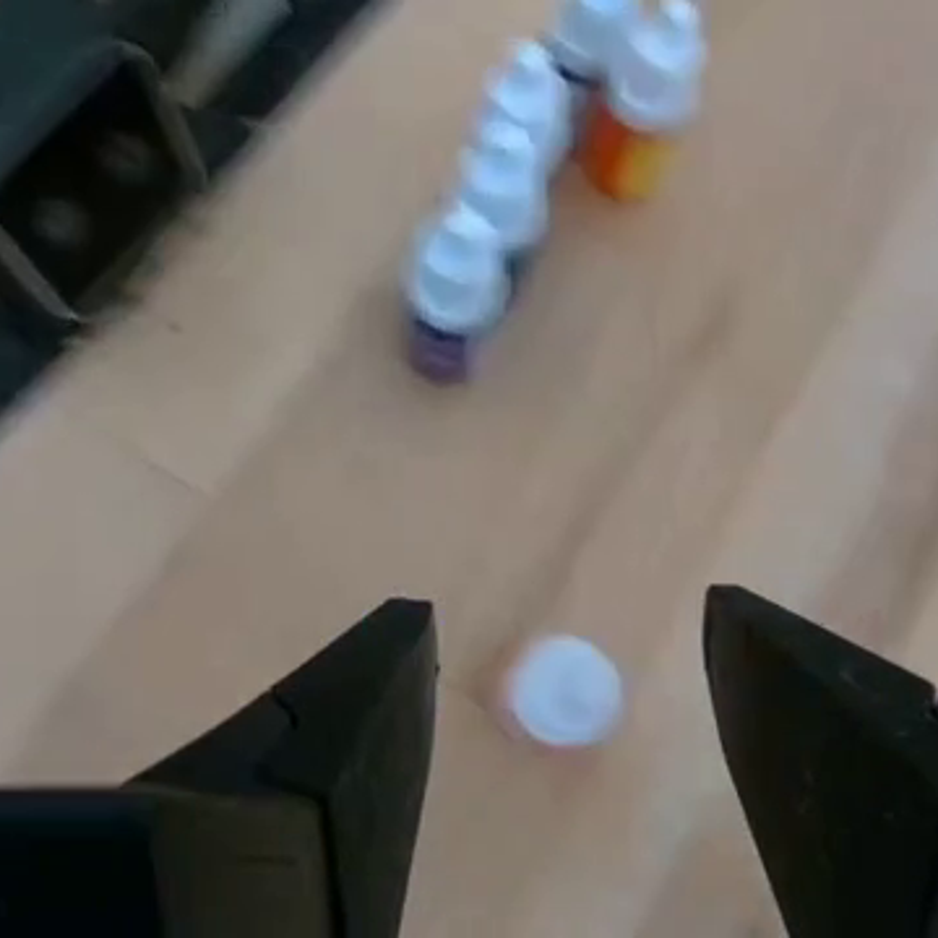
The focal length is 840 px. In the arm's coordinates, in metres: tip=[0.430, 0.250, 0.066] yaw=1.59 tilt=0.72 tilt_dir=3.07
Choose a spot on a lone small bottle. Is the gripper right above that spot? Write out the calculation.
Lone small bottle: at (564, 691)
Going straight down, the gripper lands at: (541, 651)
Gap right in the image ~ 0.004 m
Gap up in the image ~ -0.007 m
Image right, in the arm's axes = (cos(yaw), sin(yaw)) = (cos(1.59), sin(1.59)) = (-0.019, 1.000)
Image up, in the arm's axes = (-sin(yaw), cos(yaw)) = (-1.000, -0.019)
Move = gap right * image right + gap up * image up = 0.004 * (-0.019, 1.000) + (-0.007) * (-1.000, -0.019) = (0.007, 0.004) m
Goal = tip + move = (0.430, 0.250) + (0.007, 0.004) = (0.437, 0.254) m
Length of the move = sqrt(0.007**2 + 0.004**2) = 0.008 m
Lined up (within 0.02 m)? 0.008 < 0.02, so yes
